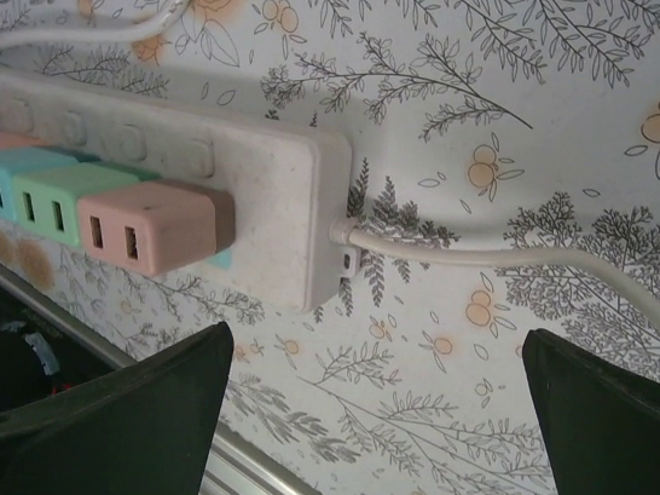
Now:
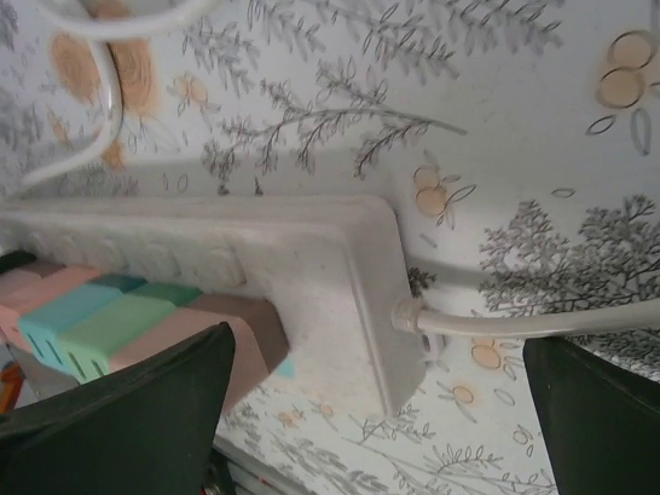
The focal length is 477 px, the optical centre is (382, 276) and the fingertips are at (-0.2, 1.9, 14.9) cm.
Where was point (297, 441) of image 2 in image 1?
[242, 376]
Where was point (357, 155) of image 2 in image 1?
[429, 120]
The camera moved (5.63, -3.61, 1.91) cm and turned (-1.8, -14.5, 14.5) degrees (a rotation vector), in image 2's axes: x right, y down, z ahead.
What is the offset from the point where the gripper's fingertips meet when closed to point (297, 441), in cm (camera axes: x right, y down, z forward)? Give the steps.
Same point in image 1: (242, 376)
Lens distortion: small
Without the rotation = (242, 376) rotated by (1.8, 14.5, -14.5) degrees = (392, 373)
Shift in x = 392 - 297 = 95 px
Pixels from centre = 392 - 382 = 10 px
Depth = (focal length * move right - pixels from centre * move ahead) / shift = (477 * 5.63 - 10 * 1.91) / 95 = (2685.51 - 19.1) / 95 = 2666.41 / 95 = 28.1 cm
Right of the camera = (x - centre x) * depth / focal length = (297 - 382) * 28.1 / 477 = -5.0 cm
Down from the camera = (y - centre y) * depth / focal length = (441 - 276) * 28.1 / 477 = 9.7 cm
Offset = (right, down, depth) - fingertips = (-5.0, 9.7, 28.1) - (-0.2, 1.9, 14.9) = (-4.8, 7.8, 13.2) cm
Between the fingers? no
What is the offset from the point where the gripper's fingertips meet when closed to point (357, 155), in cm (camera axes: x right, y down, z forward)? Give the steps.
Same point in image 1: (429, 120)
Lens distortion: small
Without the rotation = (429, 120) rotated by (1.8, 14.5, -14.5) degrees = (510, 72)
Shift in x = 510 - 357 = 153 px
Pixels from centre = 510 - 382 = 128 px
Depth = (focal length * move right - pixels from centre * move ahead) / shift = (477 * 5.63 - 128 * 1.91) / 153 = (2685.51 - 244.48) / 153 = 2441.03 / 153 = 16.0 cm
Right of the camera = (x - centre x) * depth / focal length = (357 - 382) * 16.0 / 477 = -0.8 cm
Down from the camera = (y - centre y) * depth / focal length = (155 - 276) * 16.0 / 477 = -4.1 cm
Offset = (right, down, depth) - fingertips = (-0.8, -4.1, 16.0) - (-0.2, 1.9, 14.9) = (-0.6, -6.0, 1.1) cm
Between the fingers? no
